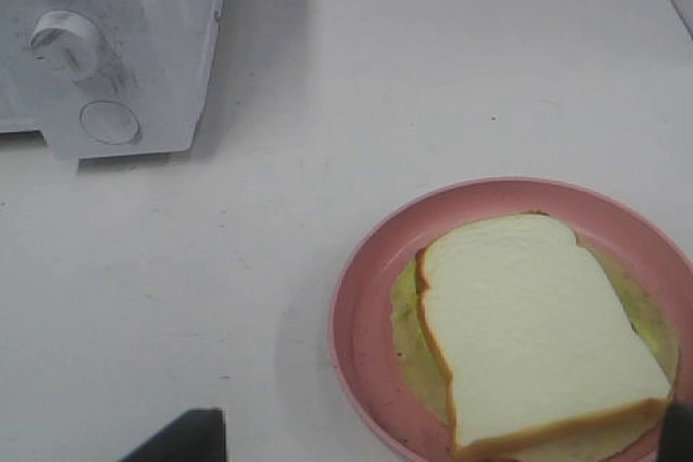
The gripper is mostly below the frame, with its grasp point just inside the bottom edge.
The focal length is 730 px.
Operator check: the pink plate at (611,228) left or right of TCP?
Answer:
Right.
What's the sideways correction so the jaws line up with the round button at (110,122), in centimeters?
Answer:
21.0 cm left.
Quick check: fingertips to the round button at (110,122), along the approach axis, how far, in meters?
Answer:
0.393 m.
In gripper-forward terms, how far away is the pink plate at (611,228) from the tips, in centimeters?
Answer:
33.5 cm.
